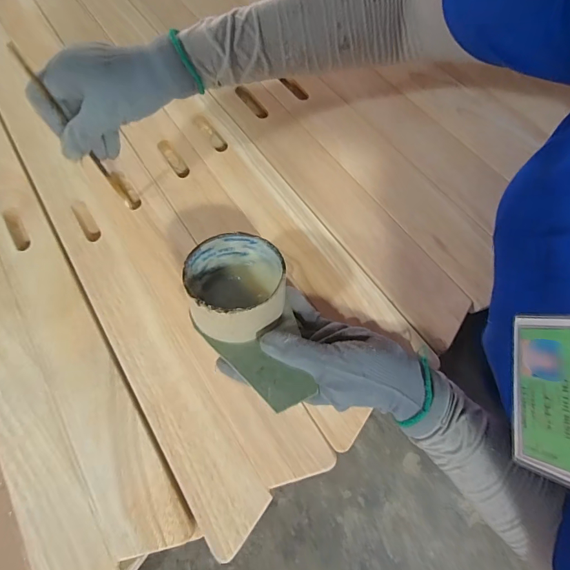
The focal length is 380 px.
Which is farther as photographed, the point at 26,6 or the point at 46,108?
the point at 26,6

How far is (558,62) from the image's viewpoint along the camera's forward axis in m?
0.24

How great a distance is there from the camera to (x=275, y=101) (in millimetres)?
437

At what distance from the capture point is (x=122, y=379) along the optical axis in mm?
366

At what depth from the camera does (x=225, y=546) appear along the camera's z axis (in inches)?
12.88

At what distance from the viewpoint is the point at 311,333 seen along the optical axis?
339 mm

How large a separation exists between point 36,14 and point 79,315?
424mm

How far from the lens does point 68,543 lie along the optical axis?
0.34 m

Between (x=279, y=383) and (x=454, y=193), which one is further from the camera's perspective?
(x=454, y=193)

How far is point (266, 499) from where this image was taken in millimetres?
332

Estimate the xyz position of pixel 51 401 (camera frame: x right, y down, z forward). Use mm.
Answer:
(-211, 105, 368)

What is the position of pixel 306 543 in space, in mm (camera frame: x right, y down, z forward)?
(69, 785, 1213)

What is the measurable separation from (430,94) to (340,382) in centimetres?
35.0

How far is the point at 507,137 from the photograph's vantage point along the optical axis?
39.6 cm

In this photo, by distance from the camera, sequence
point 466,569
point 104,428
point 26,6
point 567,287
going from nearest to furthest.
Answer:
point 567,287 < point 104,428 < point 26,6 < point 466,569

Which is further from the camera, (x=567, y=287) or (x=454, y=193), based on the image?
(x=454, y=193)

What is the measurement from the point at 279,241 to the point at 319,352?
0.14 meters

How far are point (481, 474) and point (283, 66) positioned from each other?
14.70 inches

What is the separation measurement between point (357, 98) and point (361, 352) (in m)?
0.30

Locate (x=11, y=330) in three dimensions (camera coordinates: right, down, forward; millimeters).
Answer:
(-265, 43, 392)

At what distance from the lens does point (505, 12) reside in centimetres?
23.1

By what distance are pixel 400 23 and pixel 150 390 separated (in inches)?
15.03

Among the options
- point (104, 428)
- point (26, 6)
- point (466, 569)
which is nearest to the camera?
point (104, 428)
